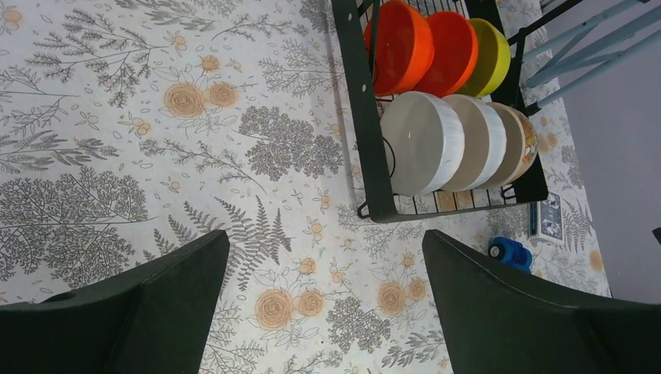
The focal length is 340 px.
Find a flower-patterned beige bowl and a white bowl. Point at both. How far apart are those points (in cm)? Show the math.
Flower-patterned beige bowl: pixel (519, 132), depth ~ 39.7 cm
White bowl: pixel (421, 124), depth ~ 37.3 cm
Offset across the image ~ 12.4 cm
Depth offset = 39.7 - 37.3 = 2.4 cm
Straight-line distance = sqrt(offset across the image**2 + depth offset**2) = sqrt(12.4**2 + 2.4**2) = 12.6 cm
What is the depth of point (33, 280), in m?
0.268
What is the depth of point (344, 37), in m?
0.421
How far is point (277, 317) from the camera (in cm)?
34.3
